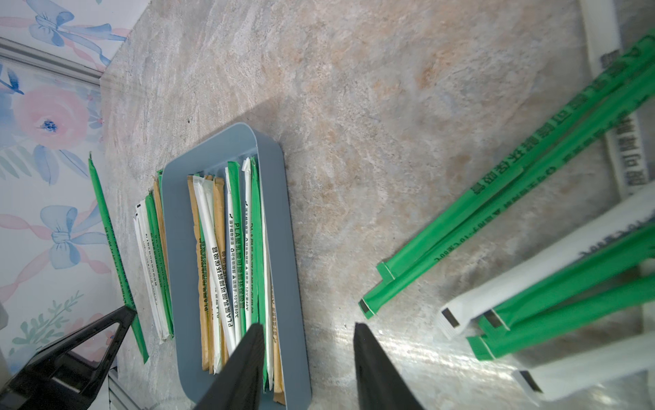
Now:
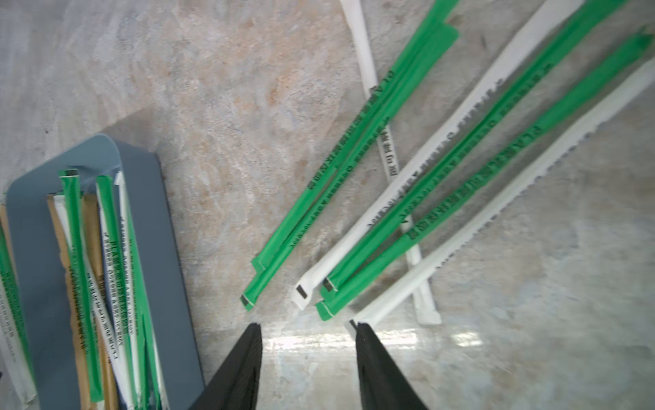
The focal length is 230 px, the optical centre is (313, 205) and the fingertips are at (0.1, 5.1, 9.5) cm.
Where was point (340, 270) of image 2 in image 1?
[517, 305]
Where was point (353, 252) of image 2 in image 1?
[543, 285]
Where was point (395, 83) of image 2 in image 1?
out of view
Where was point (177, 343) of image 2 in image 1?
[292, 333]
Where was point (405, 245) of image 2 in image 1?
[645, 294]
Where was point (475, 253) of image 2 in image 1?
out of view
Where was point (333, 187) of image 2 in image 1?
[516, 194]
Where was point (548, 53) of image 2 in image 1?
out of view
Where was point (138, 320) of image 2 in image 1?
[253, 299]
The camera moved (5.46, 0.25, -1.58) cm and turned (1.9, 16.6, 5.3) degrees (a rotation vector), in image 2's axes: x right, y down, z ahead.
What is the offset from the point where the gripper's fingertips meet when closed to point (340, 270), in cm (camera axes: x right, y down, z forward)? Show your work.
Match in image 1: (517, 305)
Lens distortion: small
Without the rotation = (517, 305) rotated by (-1.9, -16.6, -5.3) degrees = (428, 282)
Disparity in x = 428 - 340 = 88 px
Pixels from centre = 428 - 313 = 115 px
Depth = (focal length * move right - pixels from centre * move ahead) / disparity = (230 * 5.46 - 115 * (-1.58)) / 88 = (1255.8 - (-181.7)) / 88 = 1437.5 / 88 = 16.3 cm
Right of the camera ≈ 2.0 cm
Down from the camera ≈ 4.4 cm
From the fingertips = (right, down, depth) - fingertips = (2.0, 4.4, 16.3) - (0.1, 5.1, 9.5) = (1.9, -0.7, 6.8) cm
Between the fingers? no
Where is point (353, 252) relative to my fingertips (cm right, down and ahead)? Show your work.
Match in image 1: (543, 285)
Lens distortion: small
Without the rotation = (543, 285) rotated by (-1.9, -16.6, -5.3) degrees = (444, 262)
Disparity in x = 444 - 353 = 91 px
Pixels from centre = 444 - 313 = 131 px
Depth = (focal length * move right - pixels from centre * move ahead) / disparity = (230 * 5.46 - 131 * (-1.58)) / 91 = (1255.8 - (-206.98)) / 91 = 1462.78 / 91 = 16.1 cm
Right of the camera ≈ 2.8 cm
Down from the camera ≈ 3.1 cm
From the fingertips = (right, down, depth) - fingertips = (2.8, 3.1, 16.1) - (0.1, 5.1, 9.5) = (2.7, -2.0, 6.6) cm
Between the fingers? no
